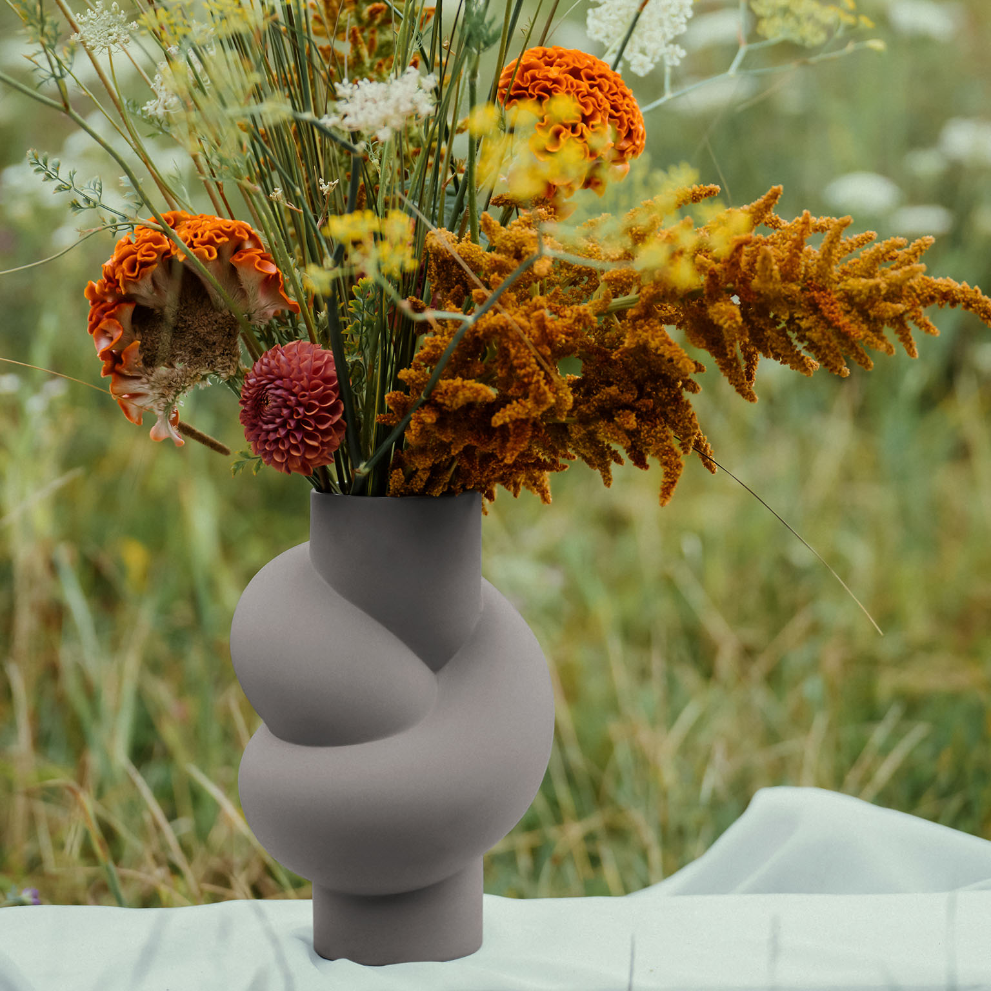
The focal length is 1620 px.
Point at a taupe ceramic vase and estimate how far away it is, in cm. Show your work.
Location: (390, 722)
Edge pixels: (382, 500), (397, 960)
Apparent span = √((397 − 382)² + (960 − 500)²) = 460 px
Physical span ≈ 24.1 cm
Distance = focal length × physical span / apparent span = 1620 × 24.1 / 460 = 84.9 cm
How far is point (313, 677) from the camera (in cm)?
83.4
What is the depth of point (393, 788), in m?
0.823
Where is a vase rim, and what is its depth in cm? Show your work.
Location: (397, 497)
Edge pixels: (310, 495), (480, 495)
Apparent span = 480 − 310 = 170 px
Physical span ≈ 8.9 cm
Distance = focal length × physical span / apparent span = 1620 × 8.9 / 170 = 84.8 cm
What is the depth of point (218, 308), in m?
0.841
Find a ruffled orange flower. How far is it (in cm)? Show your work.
Location: (177, 311)
Edge pixels: (116, 399), (241, 222)
Apparent span = √((241 − 116)² + (399 − 222)²) = 217 px
Physical span ≈ 11.1 cm
Distance = focal length × physical span / apparent span = 1620 × 11.1 / 217 = 82.9 cm
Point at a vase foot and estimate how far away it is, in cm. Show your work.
Location: (400, 922)
Edge pixels: (313, 933), (480, 913)
Apparent span = √((480 − 313)² + (933 − 913)²) = 168 px
Physical span ≈ 9.0 cm
Distance = focal length × physical span / apparent span = 1620 × 9.0 / 168 = 86.8 cm
